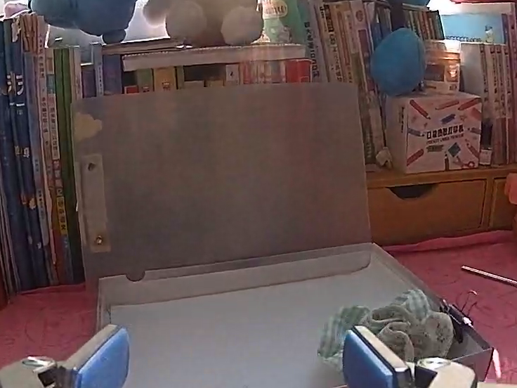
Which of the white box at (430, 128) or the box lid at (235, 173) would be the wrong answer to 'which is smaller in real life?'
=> the box lid
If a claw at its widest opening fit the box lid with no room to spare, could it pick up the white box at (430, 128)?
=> yes
